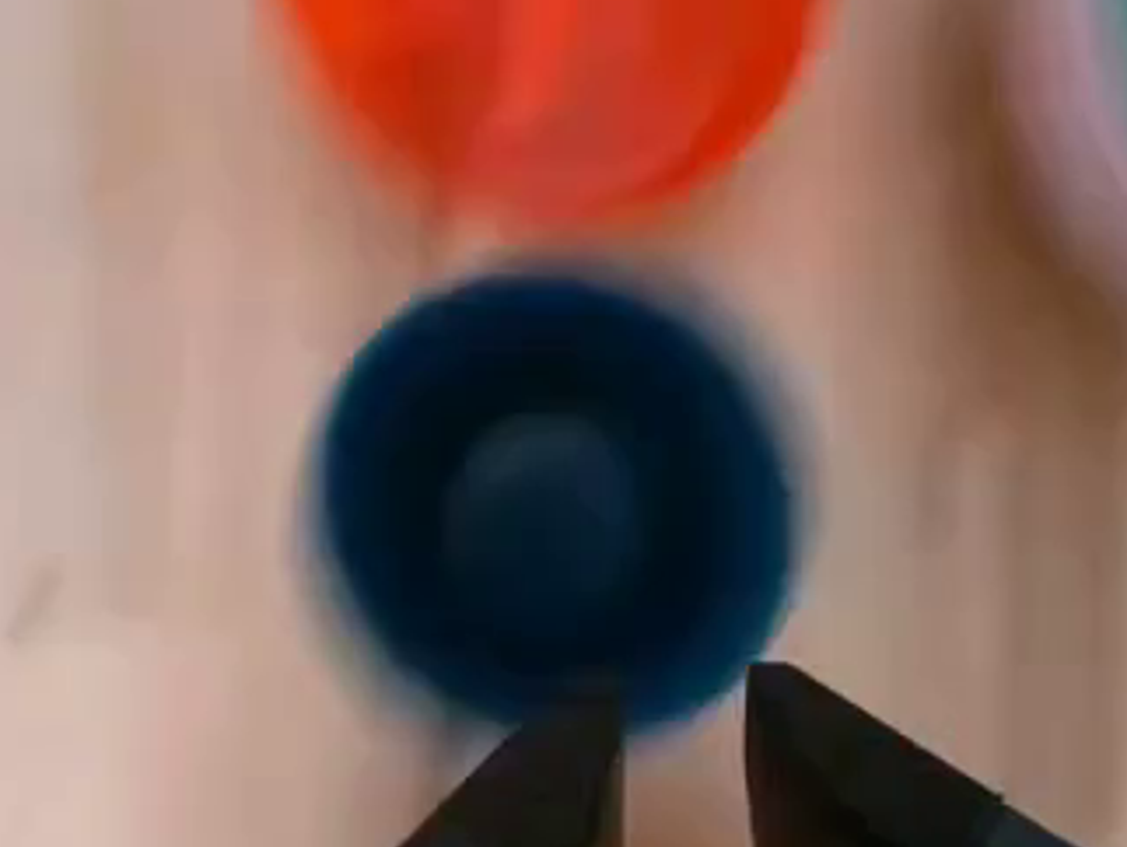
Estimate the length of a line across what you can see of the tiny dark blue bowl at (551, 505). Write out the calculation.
True size: about 7.6 cm
Opposite edges: (313, 504), (792, 504)
Apparent size = 792 - 313 = 479 px
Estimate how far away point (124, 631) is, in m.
0.27
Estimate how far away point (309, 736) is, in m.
0.28
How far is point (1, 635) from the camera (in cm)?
27.3
